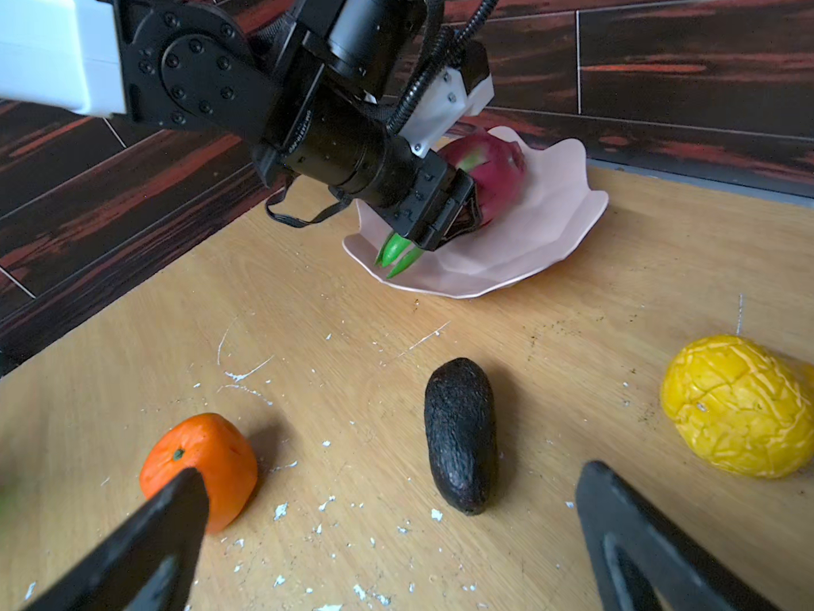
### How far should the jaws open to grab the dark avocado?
43 millimeters

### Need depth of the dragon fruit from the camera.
365 millimeters

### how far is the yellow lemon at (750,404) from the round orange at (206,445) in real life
326 millimeters

